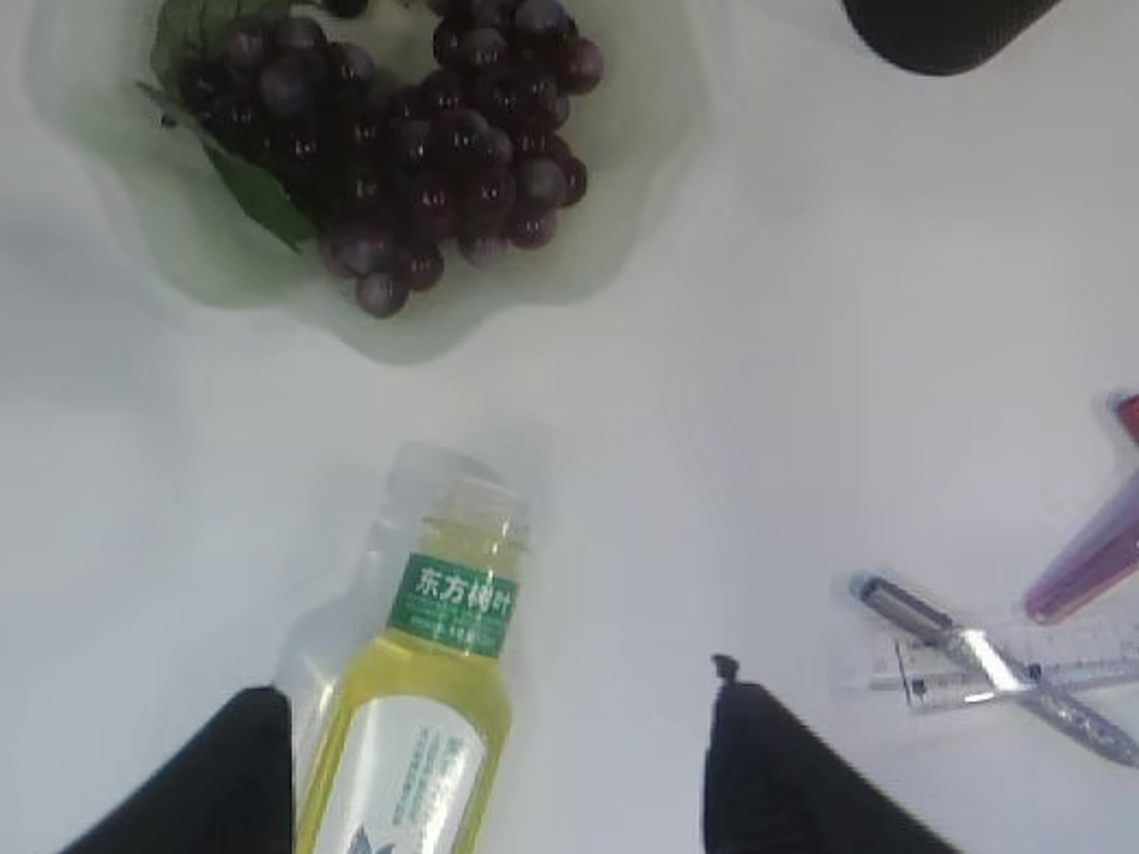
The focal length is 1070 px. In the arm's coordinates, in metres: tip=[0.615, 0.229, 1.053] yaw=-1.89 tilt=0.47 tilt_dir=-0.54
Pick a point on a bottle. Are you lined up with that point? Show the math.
Bottle: pixel (417, 728)
Spot straight below the gripper: (413, 639)
Gap right in the image ≈ 0.002 m
Gap up in the image ≈ -0.027 m
Image right, in the arm's axes = (cos(yaw), sin(yaw)) = (cos(-1.89), sin(-1.89)) = (-0.314, -0.949)
Image up, in the arm's axes = (-sin(yaw), cos(yaw)) = (0.949, -0.314)
Move = gap right × image right + gap up × image up = 0.002 × (-0.314, -0.949) + (-0.027) × (0.949, -0.314) = (-0.026, 0.007) m
Target = tip + move = (0.615, 0.229) + (-0.026, 0.007) = (0.589, 0.236) m
Distance to move = √((-0.026)² + 0.007²) = 0.027 m
Lined up (within 0.02 m)? 0.027 ≥ 0.02, so no
